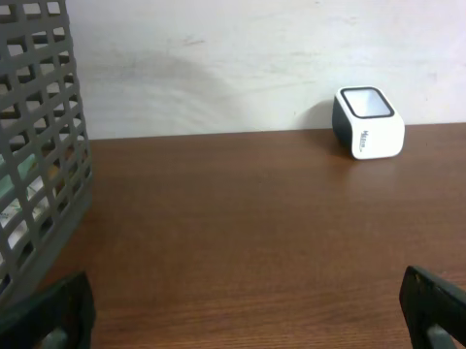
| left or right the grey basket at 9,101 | left |
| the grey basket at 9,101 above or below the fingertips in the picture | above |
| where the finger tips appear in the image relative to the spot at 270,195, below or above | below |
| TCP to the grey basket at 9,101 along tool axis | 16.1 centimeters |
